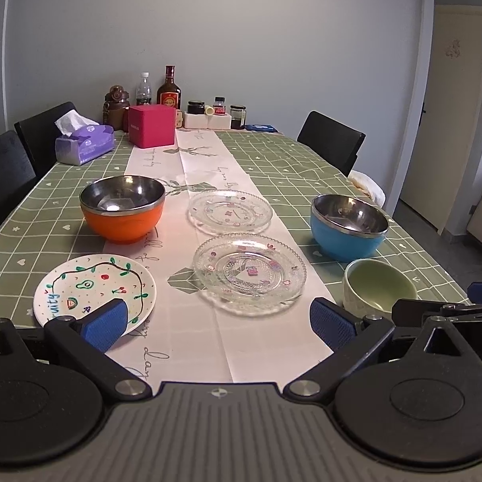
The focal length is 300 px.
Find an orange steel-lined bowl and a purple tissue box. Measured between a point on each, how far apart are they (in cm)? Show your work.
Orange steel-lined bowl: pixel (122, 212), depth ≈ 37.1 cm
Purple tissue box: pixel (84, 146), depth ≈ 69.4 cm
Offset across the image ≈ 29.5 cm
Depth offset = 69.4 - 37.1 = 32.3 cm
Total distance = √(offset across the image² + depth offset²) = √(29.5² + 32.3²) = 43.7 cm
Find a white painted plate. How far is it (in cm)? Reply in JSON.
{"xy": [90, 291], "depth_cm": 32.5}
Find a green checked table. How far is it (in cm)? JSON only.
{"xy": [296, 164], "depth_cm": 82.6}
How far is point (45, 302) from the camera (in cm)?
29.4
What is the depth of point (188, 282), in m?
0.37
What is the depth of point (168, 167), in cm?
72.3
